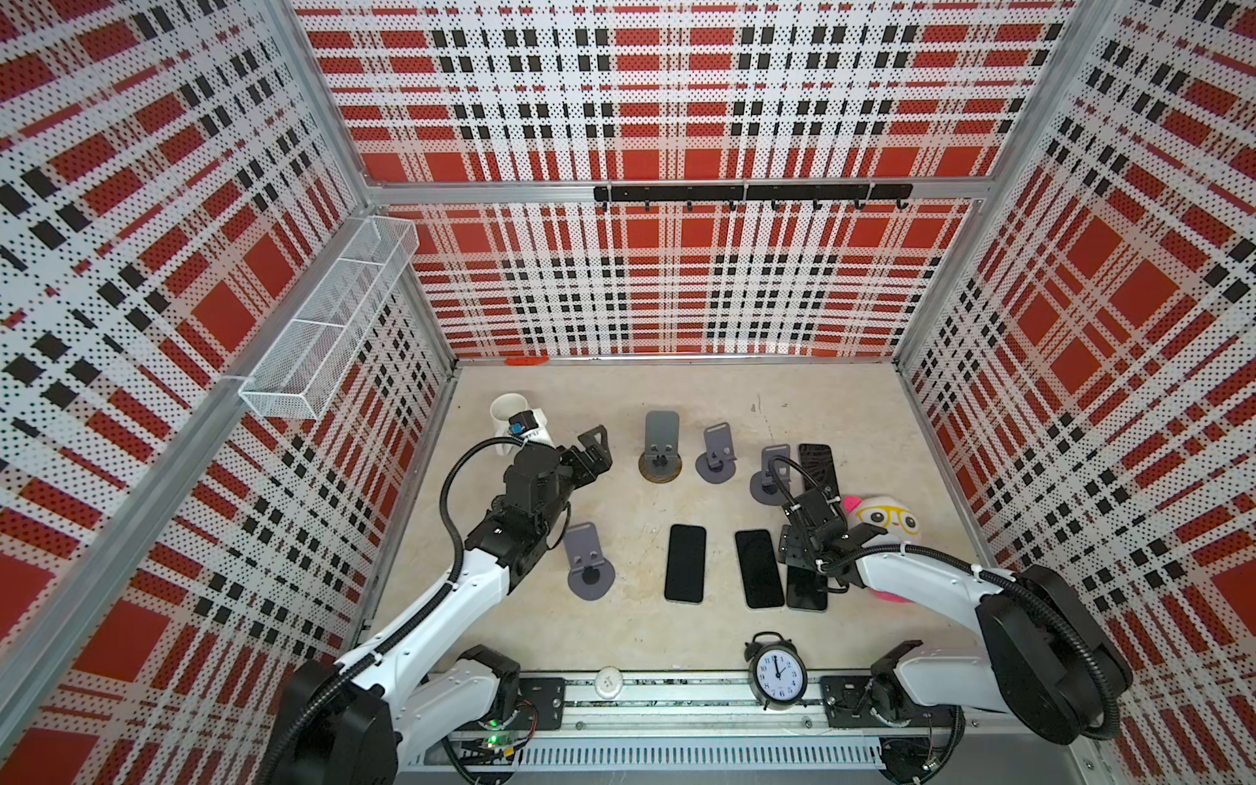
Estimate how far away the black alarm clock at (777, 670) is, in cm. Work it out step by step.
Endpoints: (749, 676), (805, 663)
Real size ≈ 9.1 cm
Apparent size = √((805 − 749)² + (676 − 663)²) = 57 px
Focal length ≈ 480 px
Depth = focal length × real size ÷ apparent size = 480 × 9.1 ÷ 57 = 76.6 cm
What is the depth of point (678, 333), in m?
1.249
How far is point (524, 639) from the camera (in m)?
0.825
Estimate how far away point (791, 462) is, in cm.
82.7
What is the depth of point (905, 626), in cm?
83.0
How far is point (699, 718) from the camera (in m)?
0.747
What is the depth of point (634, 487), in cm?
99.8
